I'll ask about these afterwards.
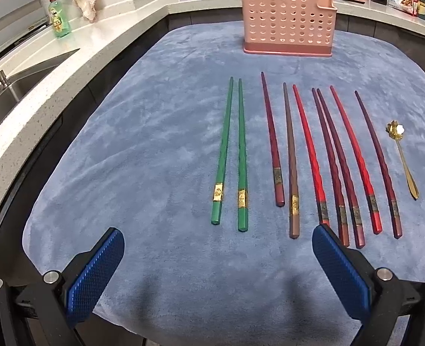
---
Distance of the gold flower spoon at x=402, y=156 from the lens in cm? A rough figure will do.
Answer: ~21 centimeters
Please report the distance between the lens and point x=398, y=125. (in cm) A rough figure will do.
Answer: ~23 centimeters
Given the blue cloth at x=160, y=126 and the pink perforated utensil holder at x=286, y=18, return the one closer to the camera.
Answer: the blue cloth
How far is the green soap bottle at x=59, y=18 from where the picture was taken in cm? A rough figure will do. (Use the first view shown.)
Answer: ~65 centimeters
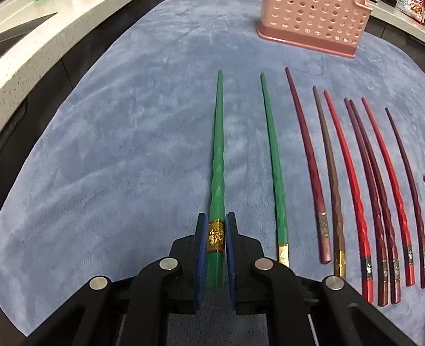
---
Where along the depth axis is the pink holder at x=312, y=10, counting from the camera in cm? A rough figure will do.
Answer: ~26 centimeters
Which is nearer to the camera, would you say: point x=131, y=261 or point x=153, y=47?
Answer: point x=131, y=261
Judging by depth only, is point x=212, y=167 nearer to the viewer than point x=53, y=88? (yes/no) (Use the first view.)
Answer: yes
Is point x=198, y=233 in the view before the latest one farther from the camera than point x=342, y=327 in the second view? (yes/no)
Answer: yes
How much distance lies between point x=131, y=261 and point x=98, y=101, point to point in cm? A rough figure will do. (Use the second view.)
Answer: ~18 centimeters
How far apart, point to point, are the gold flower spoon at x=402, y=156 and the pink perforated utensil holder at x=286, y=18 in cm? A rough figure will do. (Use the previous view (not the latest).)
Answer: ~30 centimeters
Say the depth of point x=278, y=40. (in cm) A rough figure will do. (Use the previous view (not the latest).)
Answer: ~37 centimeters
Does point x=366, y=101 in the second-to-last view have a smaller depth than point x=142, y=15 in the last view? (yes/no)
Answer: yes
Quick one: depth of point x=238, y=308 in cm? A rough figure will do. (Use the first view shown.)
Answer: ~15 centimeters
